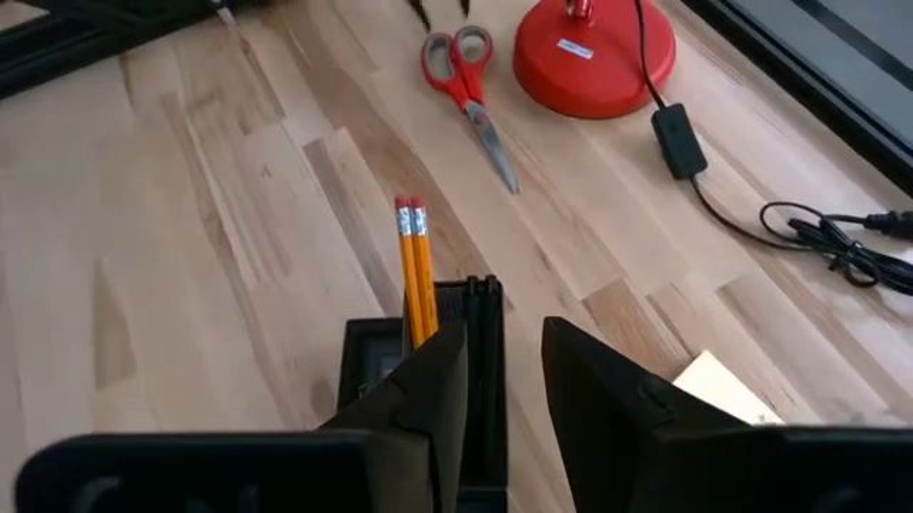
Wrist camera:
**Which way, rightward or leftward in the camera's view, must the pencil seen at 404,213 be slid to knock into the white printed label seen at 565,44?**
rightward

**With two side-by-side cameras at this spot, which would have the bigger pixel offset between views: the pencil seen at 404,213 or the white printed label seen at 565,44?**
the pencil

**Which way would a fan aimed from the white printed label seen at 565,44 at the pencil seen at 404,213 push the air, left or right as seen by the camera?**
left

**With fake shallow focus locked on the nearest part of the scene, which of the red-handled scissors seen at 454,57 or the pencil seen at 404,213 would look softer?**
the red-handled scissors

